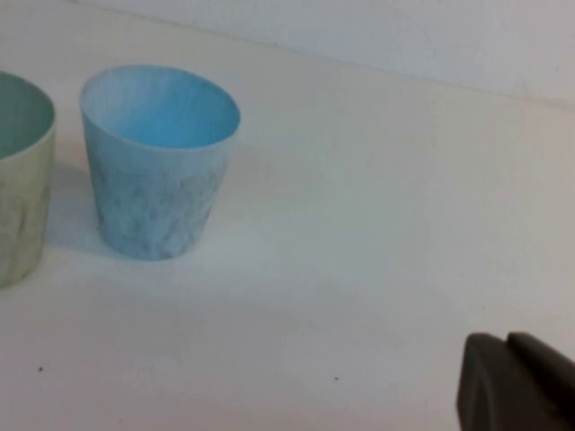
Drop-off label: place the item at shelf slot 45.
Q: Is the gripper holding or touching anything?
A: No, the gripper doesn't appear to be holding or touching anything.
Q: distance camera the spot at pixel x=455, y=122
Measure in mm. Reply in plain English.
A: 488 millimetres.
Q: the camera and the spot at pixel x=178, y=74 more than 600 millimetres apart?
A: Nope.
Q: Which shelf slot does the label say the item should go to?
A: The label says it should go to shelf slot 45.
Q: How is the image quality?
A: Slightly soft and low-resolution, with even lighting.
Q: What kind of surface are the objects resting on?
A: They are resting on a pale, whitish flat surface with a few small dark specks.
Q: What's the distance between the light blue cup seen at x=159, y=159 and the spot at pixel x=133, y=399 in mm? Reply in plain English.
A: ~106 millimetres
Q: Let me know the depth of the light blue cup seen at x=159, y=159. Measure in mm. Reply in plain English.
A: Its depth is about 238 millimetres.
